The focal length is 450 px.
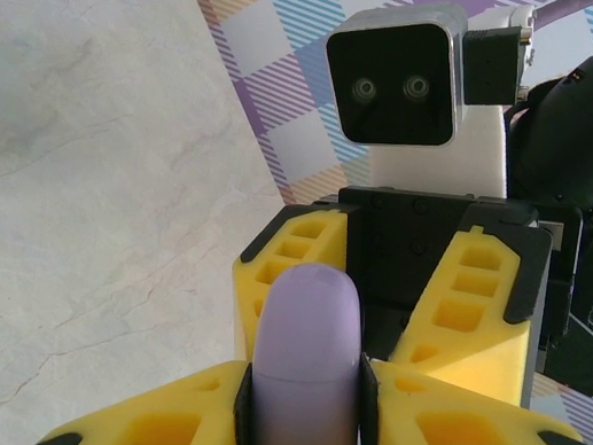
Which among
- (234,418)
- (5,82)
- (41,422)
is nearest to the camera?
(234,418)

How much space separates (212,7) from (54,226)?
0.50m

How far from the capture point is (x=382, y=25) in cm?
13.8

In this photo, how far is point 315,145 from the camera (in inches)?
26.65

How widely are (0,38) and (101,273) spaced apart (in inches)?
6.89

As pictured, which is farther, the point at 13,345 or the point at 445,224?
the point at 13,345

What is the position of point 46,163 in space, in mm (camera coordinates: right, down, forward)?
(-170, -40, 307)

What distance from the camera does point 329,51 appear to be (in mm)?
150

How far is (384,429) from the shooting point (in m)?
0.07

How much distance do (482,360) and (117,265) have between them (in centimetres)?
29.3

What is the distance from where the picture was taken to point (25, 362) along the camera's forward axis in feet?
0.83

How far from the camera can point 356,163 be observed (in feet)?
2.18

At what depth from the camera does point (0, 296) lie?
0.829ft

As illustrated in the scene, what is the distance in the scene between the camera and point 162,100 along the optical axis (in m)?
0.45

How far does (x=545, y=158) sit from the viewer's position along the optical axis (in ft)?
0.65

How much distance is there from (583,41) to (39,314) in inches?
24.81

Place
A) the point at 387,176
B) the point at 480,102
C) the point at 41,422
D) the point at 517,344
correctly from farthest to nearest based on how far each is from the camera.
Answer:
the point at 41,422, the point at 387,176, the point at 480,102, the point at 517,344

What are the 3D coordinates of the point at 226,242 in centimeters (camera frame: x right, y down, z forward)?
(-7.3, 2.1, 47.1)

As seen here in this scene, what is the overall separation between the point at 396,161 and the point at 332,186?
1.672 feet

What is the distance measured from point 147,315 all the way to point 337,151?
40.9 cm

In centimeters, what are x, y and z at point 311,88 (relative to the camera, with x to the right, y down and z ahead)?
(2.2, -19.6, 65.7)

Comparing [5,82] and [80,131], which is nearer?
[5,82]
